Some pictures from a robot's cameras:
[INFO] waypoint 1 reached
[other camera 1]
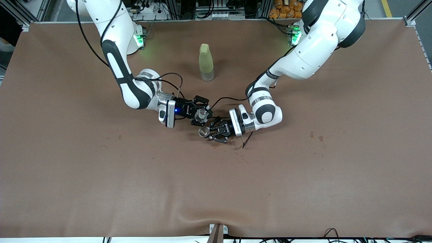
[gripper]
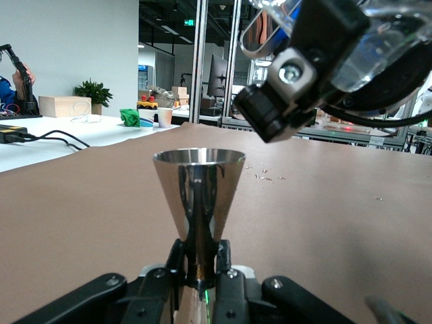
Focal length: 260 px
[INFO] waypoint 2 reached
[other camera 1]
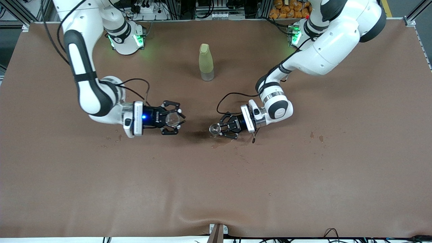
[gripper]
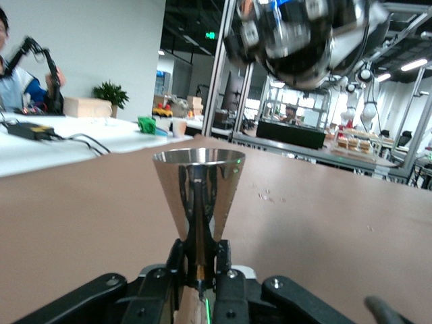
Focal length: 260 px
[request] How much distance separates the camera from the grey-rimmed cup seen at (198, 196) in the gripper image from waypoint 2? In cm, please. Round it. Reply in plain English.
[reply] Looking through the camera, the grey-rimmed cup seen at (198, 196) in the gripper image from waypoint 2 is about 12cm away.
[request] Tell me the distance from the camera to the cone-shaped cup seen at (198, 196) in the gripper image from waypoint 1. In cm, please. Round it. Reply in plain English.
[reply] The distance from the camera to the cone-shaped cup seen at (198, 196) in the gripper image from waypoint 1 comes out to 12cm.
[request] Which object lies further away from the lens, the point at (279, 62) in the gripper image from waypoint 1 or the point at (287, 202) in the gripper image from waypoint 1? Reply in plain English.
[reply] Between the point at (279, 62) in the gripper image from waypoint 1 and the point at (287, 202) in the gripper image from waypoint 1, the one lying at greater depth is the point at (287, 202) in the gripper image from waypoint 1.
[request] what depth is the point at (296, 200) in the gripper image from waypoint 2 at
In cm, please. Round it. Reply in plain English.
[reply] The camera sees the point at (296, 200) in the gripper image from waypoint 2 at a depth of 65cm.
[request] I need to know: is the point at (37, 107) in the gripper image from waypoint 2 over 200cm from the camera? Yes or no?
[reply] No.
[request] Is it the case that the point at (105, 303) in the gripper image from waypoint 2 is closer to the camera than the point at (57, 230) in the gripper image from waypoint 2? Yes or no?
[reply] Yes.
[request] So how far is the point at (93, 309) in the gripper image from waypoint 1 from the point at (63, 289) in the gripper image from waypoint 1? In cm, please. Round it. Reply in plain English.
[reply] The 3D distance between the point at (93, 309) in the gripper image from waypoint 1 and the point at (63, 289) in the gripper image from waypoint 1 comes to 16cm.
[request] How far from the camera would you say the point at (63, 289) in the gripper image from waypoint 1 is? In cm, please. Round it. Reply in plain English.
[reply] From the lens, the point at (63, 289) in the gripper image from waypoint 1 is about 22cm away.
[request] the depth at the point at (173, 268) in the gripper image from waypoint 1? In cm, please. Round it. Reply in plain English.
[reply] The image puts the point at (173, 268) in the gripper image from waypoint 1 at a depth of 13cm.
